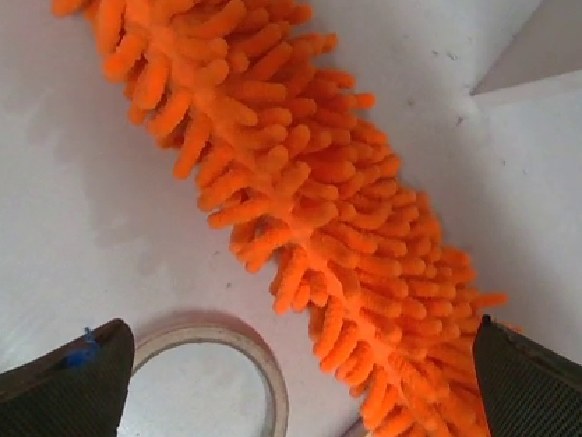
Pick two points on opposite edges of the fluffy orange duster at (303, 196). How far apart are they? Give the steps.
Real size ≈ 8.6 cm
Opposite edges: (232, 250), (384, 136)
Apparent size = √((384 − 232)² + (250 − 136)²) = 190 px
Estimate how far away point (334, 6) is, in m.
0.270
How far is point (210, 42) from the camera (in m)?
0.202
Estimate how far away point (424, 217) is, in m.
0.264
